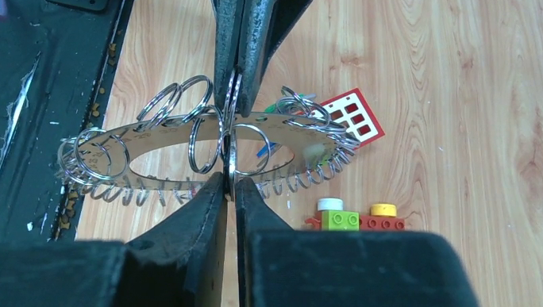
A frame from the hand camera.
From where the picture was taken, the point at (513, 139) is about 49.0 cm away.
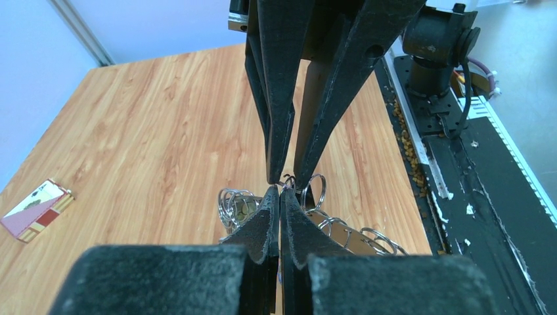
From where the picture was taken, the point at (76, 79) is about 71.3 cm away.
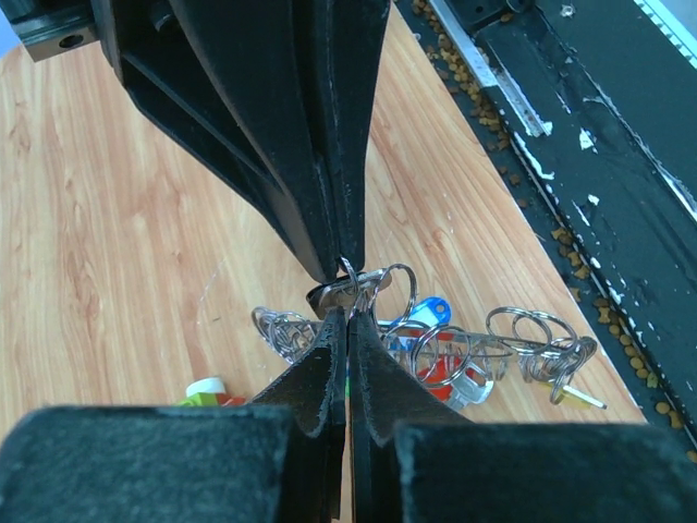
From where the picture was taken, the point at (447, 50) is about 39.5 cm away.
